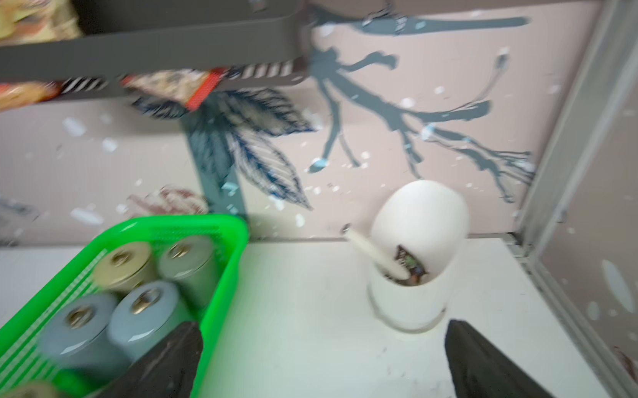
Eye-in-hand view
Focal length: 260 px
Locate the basket and estimate the distance from the camera (cm). Answer: column 174, row 223, 46.7 cm
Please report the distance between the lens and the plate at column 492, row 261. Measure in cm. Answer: I don't see any plate in this image.
Farther one, the point at column 186, row 128 or the point at column 180, row 314? Answer: That would be the point at column 186, row 128.
Can you tell if the point at column 536, row 83 is more than 20 cm away from the camera? Answer: Yes.
